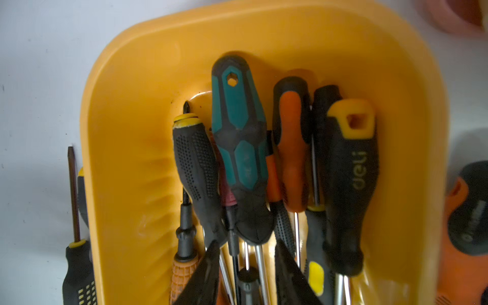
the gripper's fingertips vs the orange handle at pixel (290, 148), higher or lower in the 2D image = lower
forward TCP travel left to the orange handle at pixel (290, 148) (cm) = 3.5
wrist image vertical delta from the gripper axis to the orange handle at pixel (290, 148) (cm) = up 4.1
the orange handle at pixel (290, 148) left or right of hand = right
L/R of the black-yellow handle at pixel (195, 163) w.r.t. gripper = left
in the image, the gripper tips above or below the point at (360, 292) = above
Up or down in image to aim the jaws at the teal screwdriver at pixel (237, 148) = up
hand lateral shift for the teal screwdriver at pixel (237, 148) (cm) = left 0.4
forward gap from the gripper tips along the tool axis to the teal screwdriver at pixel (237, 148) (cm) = 2.1
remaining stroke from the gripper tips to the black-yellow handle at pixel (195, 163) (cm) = 2.5
